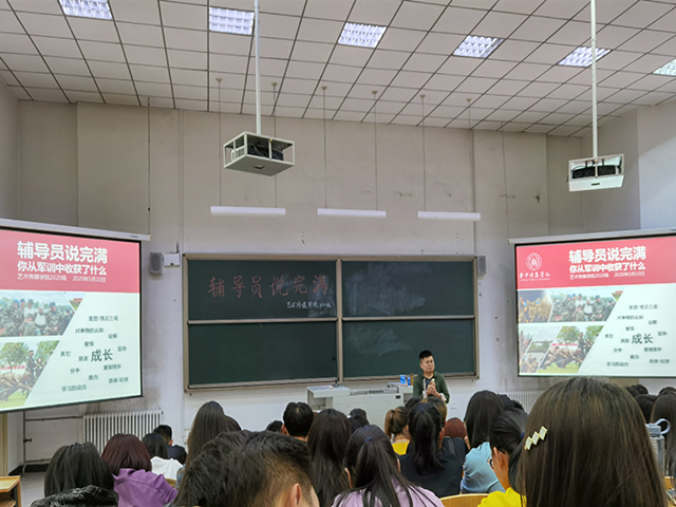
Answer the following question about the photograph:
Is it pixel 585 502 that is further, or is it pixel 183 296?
pixel 183 296

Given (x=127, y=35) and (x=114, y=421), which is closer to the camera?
(x=127, y=35)

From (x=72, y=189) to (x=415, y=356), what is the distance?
175 inches

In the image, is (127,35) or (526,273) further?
(526,273)

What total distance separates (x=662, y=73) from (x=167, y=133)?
5.36 m

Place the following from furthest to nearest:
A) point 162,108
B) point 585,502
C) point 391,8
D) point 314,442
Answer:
point 162,108, point 391,8, point 314,442, point 585,502

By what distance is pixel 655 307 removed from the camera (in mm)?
5809

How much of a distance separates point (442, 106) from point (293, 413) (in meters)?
4.23

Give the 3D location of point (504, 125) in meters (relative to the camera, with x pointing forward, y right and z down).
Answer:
(6.77, 2.17, -1.67)

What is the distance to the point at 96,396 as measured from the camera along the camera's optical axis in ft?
16.8

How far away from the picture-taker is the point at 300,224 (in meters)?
6.31

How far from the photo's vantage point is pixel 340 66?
5.04m

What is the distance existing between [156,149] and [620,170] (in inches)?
185

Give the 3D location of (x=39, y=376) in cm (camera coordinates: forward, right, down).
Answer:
(476, -274, 113)

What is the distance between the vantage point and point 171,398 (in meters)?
5.78

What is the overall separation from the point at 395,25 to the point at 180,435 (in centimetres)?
473

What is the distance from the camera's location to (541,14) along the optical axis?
4180mm

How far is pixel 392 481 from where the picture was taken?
176 centimetres

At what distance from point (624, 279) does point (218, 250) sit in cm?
470

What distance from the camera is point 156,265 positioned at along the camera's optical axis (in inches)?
228

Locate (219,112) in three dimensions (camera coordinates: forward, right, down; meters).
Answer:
(6.15, -1.41, -1.67)

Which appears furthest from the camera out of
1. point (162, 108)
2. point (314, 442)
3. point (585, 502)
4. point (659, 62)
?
point (162, 108)

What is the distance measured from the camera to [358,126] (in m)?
6.62
